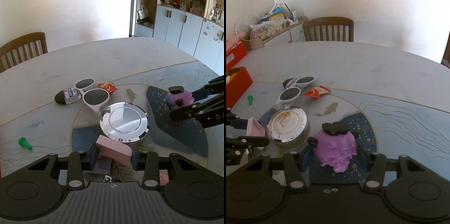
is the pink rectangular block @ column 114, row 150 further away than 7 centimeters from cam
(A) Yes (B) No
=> A
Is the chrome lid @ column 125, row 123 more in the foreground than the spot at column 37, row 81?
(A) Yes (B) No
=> A
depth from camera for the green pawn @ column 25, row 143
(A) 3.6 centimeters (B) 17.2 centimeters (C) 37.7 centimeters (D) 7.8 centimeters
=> B
